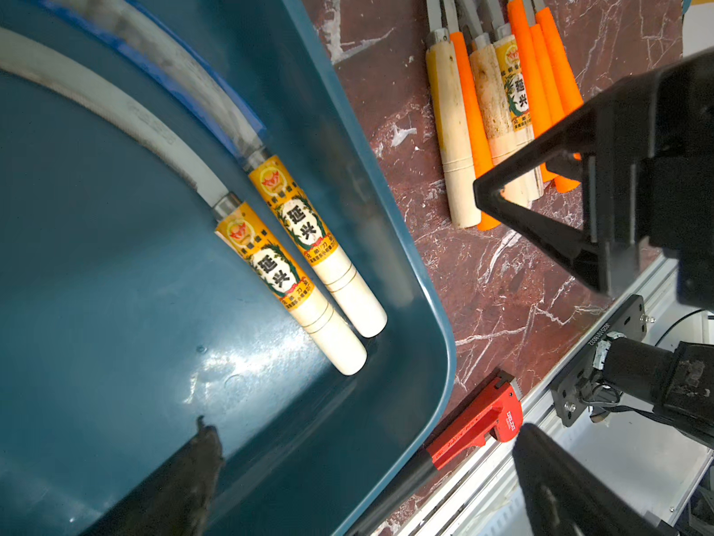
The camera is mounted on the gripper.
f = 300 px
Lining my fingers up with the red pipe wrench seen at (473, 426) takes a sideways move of 10.6 centimetres to the right.
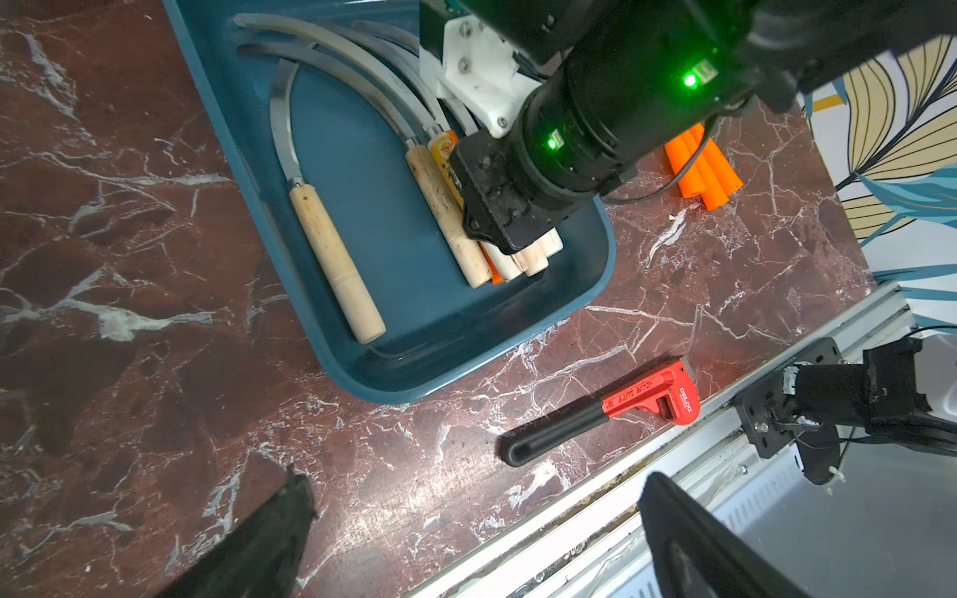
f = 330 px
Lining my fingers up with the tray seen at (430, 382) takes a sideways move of 3.0 centimetres to the left.
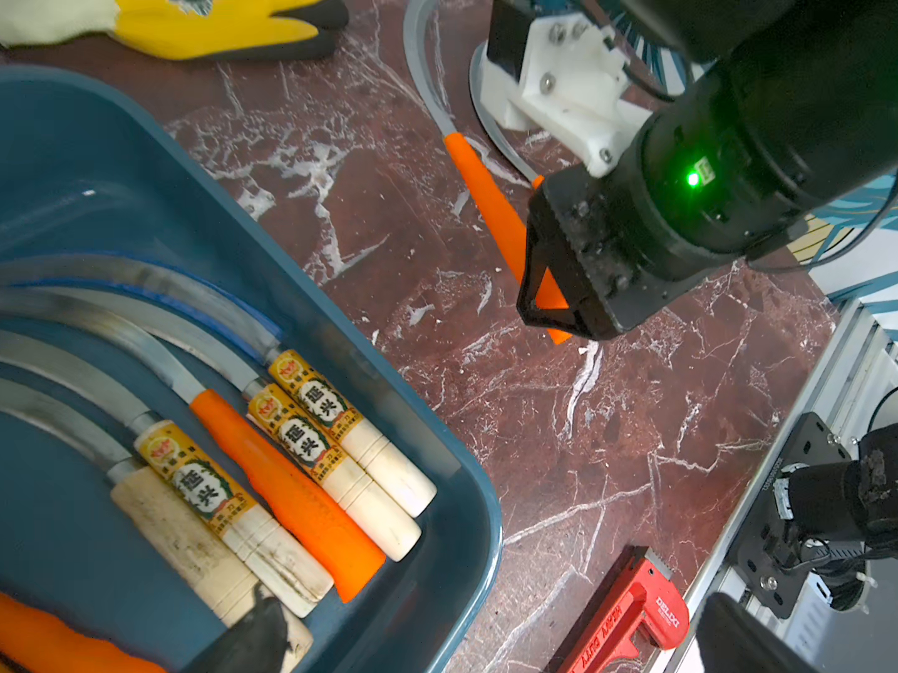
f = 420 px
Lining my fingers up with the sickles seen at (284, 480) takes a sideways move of 12.2 centimetres to the left.
